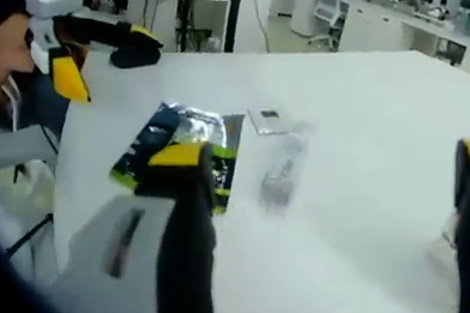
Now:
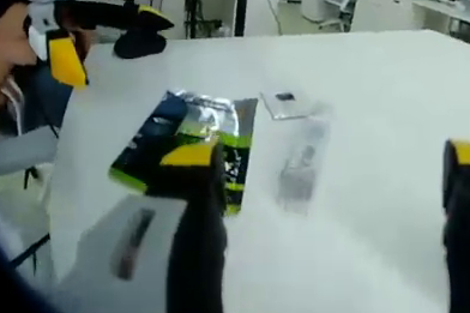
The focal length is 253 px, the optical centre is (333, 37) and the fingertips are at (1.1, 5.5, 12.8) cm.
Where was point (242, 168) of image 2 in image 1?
[229, 176]
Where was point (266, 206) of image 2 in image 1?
[249, 214]
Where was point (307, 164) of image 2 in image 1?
[286, 175]
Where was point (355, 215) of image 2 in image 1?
[332, 230]
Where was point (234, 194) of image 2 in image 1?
[221, 198]
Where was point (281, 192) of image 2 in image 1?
[262, 200]
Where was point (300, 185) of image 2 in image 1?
[279, 195]
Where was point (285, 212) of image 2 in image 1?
[266, 221]
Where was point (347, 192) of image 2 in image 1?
[324, 207]
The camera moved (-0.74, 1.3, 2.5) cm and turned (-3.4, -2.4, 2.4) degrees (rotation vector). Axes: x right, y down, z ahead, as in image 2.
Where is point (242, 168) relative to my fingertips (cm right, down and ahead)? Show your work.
In image 1: (229, 176)
Lens distortion: too large to triangulate
Depth by eye ≈ 18.8 cm
Right of the camera ≈ -7.9 cm
Down from the camera ≈ 11.3 cm
Offset = (right, down, depth) - fingertips = (-7.9, 11.3, 18.8) - (1.1, 5.5, 12.8) = (-9.0, 5.8, 6.0) cm
Between the fingers? no
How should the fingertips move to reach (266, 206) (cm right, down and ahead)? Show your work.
In image 1: (249, 214)
Lens distortion: too large to triangulate
Depth by eye ≈ 15.8 cm
Right of the camera ≈ -5.2 cm
Down from the camera ≈ 13.0 cm
Offset = (right, down, depth) - fingertips = (-5.2, 13.0, 15.8) - (1.1, 5.5, 12.8) = (-6.3, 7.5, 3.0) cm
Between the fingers? no
